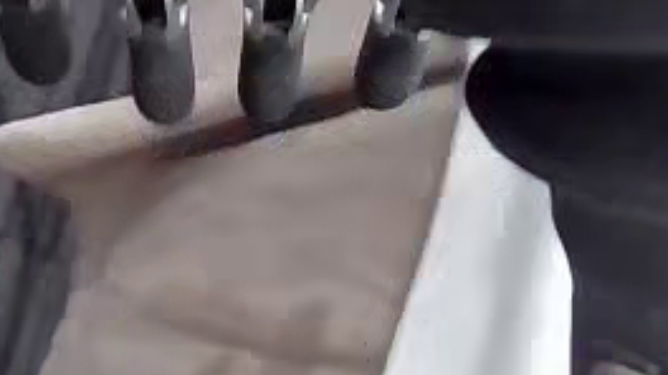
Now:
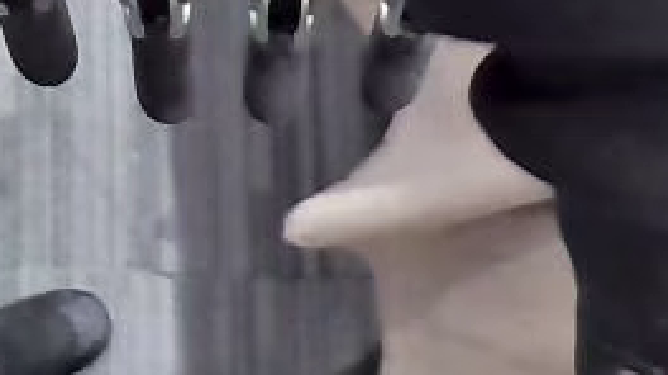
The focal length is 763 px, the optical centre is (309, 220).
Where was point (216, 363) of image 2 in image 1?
out of view
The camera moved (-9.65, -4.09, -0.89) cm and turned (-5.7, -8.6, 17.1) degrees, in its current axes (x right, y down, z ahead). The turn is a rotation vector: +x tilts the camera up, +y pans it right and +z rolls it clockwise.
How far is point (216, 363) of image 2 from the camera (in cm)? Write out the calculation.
Same point in image 1: out of view, so can't triangulate
Depth by eye ≈ 61.8 cm
